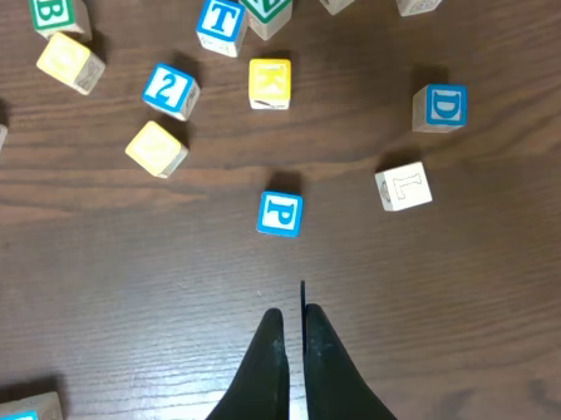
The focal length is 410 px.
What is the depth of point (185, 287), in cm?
32.2
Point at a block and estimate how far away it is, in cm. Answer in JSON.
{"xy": [68, 62], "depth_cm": 29.5}
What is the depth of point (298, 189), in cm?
32.8
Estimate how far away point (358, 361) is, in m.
0.324
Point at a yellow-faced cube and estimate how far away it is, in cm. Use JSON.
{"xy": [269, 70], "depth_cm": 30.0}
